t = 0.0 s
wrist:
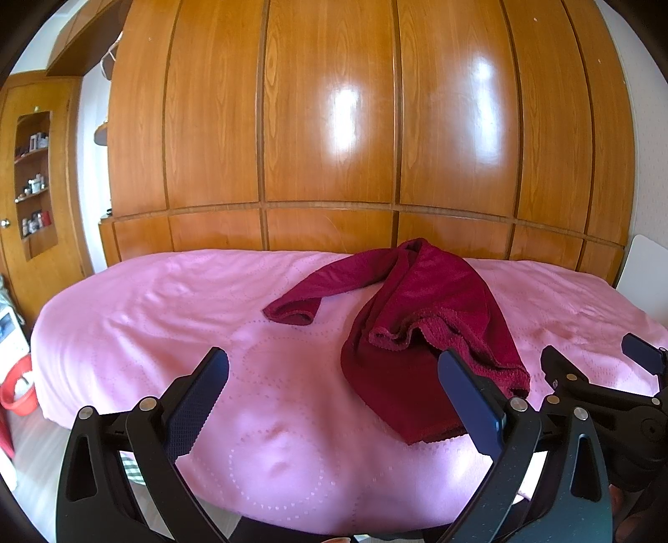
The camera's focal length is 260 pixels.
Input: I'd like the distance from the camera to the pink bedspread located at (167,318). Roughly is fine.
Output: 421 mm
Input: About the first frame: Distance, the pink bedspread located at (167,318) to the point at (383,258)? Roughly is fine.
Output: 451 mm
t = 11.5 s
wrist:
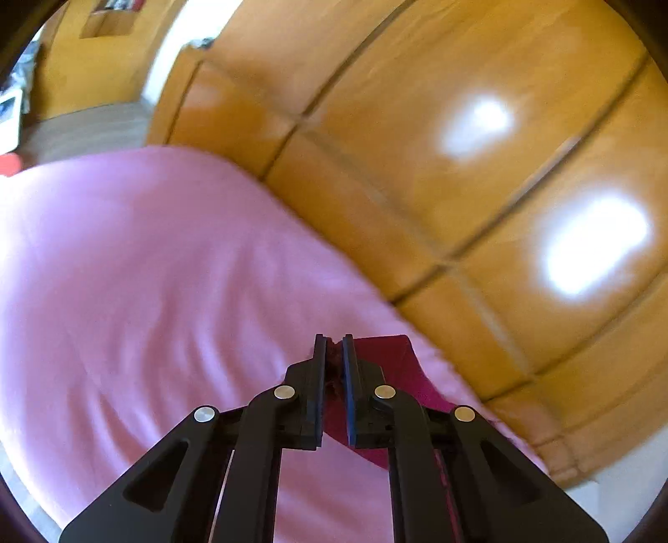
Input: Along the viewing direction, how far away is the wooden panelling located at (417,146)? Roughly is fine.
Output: 346 mm
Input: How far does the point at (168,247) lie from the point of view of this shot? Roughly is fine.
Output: 250 mm
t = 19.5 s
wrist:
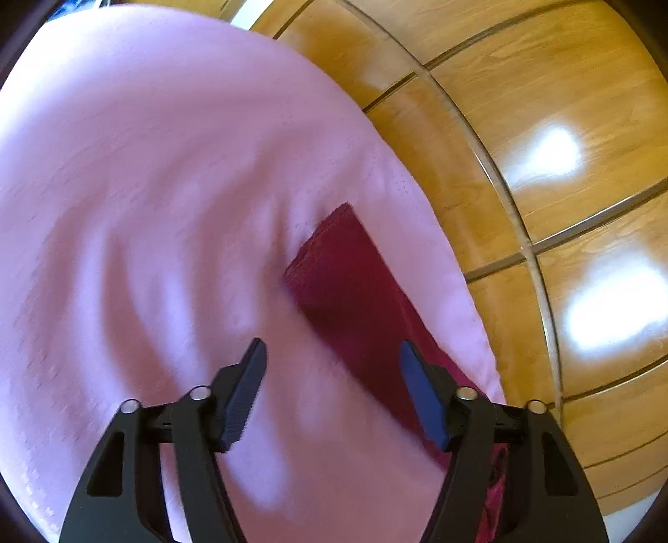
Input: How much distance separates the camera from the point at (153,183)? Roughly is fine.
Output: 123 mm
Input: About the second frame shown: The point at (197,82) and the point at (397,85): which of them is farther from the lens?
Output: The point at (197,82)
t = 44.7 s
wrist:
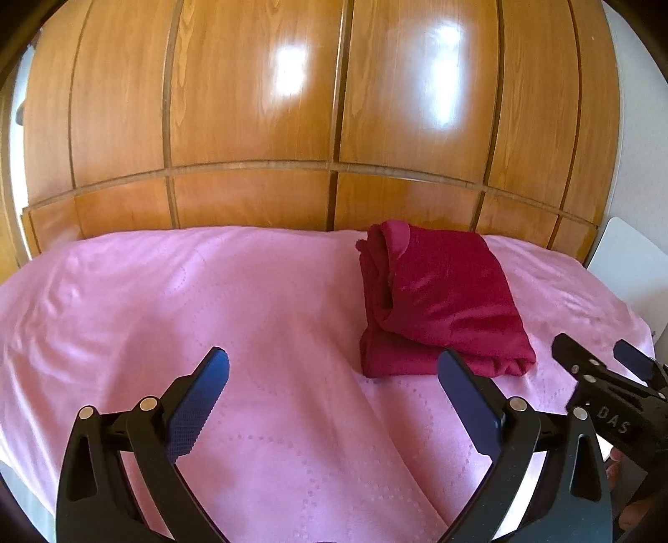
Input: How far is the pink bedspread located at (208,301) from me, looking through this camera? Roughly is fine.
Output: 309 mm
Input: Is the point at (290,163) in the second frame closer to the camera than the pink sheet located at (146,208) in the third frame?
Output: No
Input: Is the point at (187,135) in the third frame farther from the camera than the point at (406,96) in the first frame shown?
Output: No
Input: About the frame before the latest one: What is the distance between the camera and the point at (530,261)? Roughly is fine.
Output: 349 mm
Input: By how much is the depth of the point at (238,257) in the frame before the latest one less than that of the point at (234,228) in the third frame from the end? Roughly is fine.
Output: 176 mm
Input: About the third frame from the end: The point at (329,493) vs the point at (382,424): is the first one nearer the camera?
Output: No
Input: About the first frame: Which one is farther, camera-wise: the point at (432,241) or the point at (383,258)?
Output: The point at (432,241)
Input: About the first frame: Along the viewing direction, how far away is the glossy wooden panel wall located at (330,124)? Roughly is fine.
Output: 556 mm
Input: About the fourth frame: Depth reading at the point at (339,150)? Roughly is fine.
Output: 491 mm
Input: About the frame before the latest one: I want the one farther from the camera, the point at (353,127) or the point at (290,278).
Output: The point at (353,127)
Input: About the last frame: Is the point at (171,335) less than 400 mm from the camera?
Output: Yes
